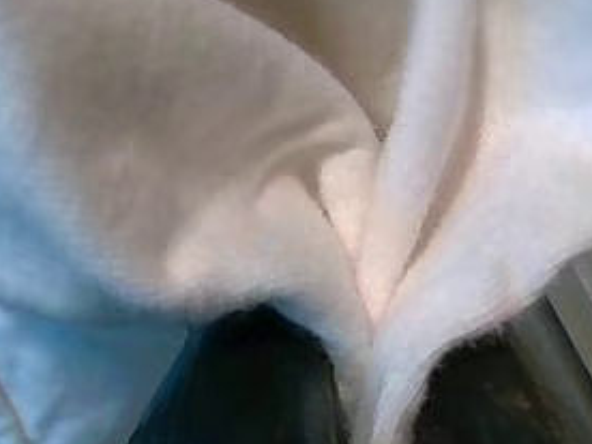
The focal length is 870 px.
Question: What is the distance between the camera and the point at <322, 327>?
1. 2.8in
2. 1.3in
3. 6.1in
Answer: 1.

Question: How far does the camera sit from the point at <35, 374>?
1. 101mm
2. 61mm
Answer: 1.

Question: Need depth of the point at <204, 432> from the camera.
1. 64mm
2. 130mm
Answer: 1.

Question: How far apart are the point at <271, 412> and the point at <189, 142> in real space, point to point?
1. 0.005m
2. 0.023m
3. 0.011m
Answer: 2.

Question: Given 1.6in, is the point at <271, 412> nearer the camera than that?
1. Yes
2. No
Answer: 2.

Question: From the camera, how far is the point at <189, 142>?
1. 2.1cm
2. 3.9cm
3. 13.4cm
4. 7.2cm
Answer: 4.

